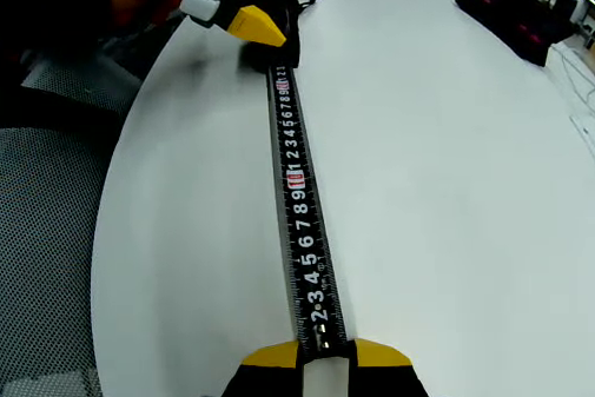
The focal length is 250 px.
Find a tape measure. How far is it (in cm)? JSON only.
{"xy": [312, 285], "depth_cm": 11.7}
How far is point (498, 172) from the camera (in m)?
0.161
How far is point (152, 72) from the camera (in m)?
0.249
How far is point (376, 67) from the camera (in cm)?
20.5
